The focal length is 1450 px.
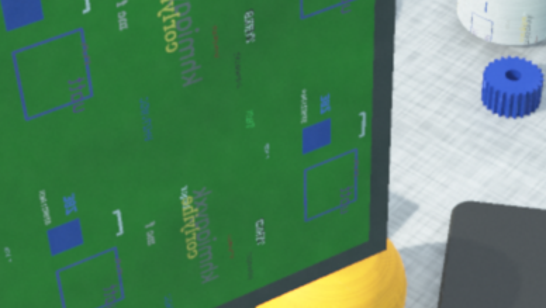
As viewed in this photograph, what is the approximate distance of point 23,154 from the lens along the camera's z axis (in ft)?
1.482

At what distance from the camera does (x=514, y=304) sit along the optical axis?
692 mm

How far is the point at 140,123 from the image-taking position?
46.8cm

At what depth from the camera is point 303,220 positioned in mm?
541

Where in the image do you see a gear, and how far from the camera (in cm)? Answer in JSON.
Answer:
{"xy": [511, 87], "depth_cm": 78.9}
